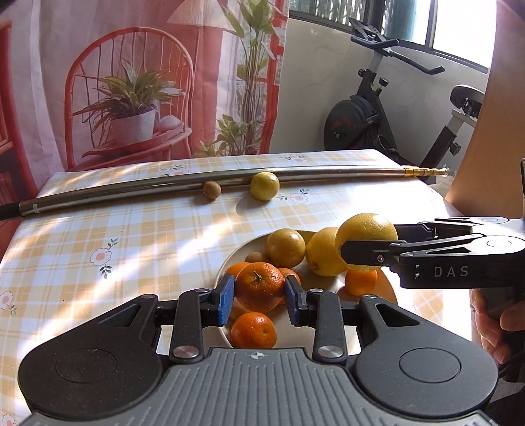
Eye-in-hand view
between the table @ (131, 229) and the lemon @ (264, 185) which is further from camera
The lemon is more distant.
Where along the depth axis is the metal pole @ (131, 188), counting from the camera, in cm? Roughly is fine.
36 centimetres or so.
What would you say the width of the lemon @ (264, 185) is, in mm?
My estimate is 47 millimetres.
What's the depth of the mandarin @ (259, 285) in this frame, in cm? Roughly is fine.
I'd estimate 15 centimetres.
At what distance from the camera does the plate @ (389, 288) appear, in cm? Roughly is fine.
24 centimetres, roughly.
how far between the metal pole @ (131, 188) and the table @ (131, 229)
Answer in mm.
About 82 millimetres apart.
